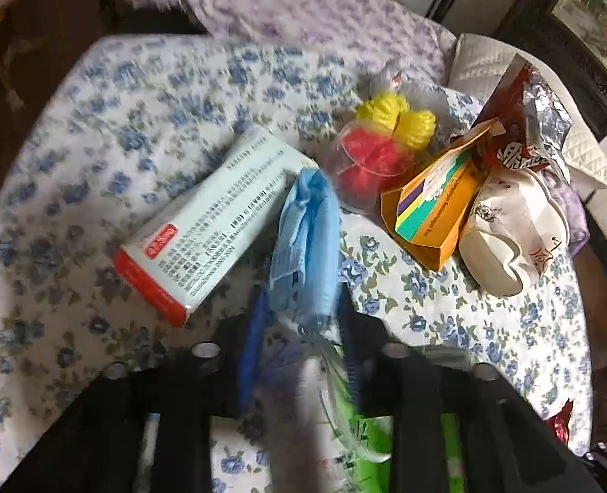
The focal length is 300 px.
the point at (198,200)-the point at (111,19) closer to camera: the point at (198,200)
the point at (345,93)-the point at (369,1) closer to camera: the point at (345,93)
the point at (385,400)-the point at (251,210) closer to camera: the point at (385,400)
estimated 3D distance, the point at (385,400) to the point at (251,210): 3.9 inches
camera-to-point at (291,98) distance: 8.1 inches
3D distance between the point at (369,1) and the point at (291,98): 39.5 inches
